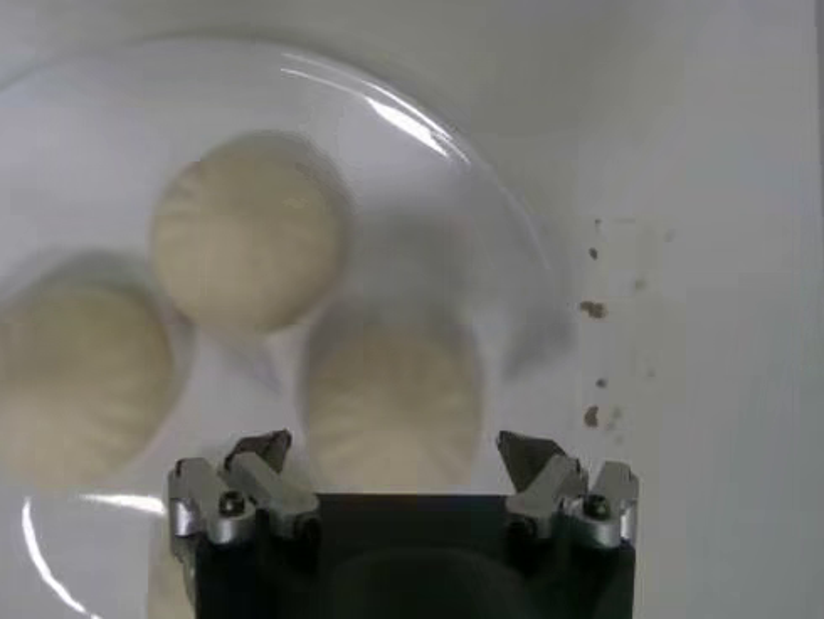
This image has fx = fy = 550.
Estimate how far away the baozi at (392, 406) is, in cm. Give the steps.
Actual span ~ 8.3 cm
Opposite edges: (306, 406), (481, 406)
Apparent span = 481 - 306 = 175 px
Depth = focal length * actual span / apparent span = 550 * 8.3 / 175 = 26.1 cm
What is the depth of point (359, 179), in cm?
25.6
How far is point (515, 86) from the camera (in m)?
0.283
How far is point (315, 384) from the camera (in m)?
0.252
